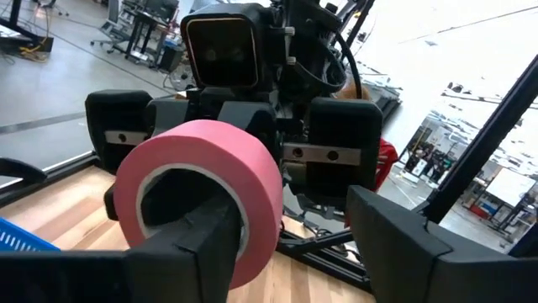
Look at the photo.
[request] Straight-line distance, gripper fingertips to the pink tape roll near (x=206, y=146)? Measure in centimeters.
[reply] 4.2 centimeters
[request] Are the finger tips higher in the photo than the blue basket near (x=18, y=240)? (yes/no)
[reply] yes
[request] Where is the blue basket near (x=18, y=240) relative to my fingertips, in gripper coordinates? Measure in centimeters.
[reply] left by 33.4 centimeters; down by 16.6 centimeters; forward by 18.9 centimeters
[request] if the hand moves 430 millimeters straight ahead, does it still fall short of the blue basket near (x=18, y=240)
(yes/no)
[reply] no
